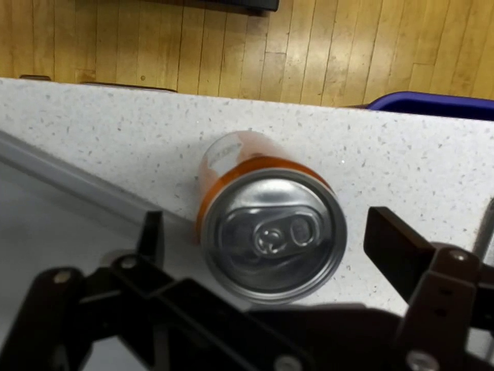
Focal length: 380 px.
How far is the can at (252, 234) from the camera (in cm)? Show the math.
Actual size ~ 5.5 cm
Edges: (219, 281), (303, 165)
Apparent size = sqrt((303 - 219)**2 + (281 - 165)**2) = 143 px
Depth = focal length * actual size / apparent size = 380 * 5.5 / 143 = 14.6 cm
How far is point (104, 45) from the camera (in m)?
1.09
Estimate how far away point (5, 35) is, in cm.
107.6
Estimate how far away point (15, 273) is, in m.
0.26
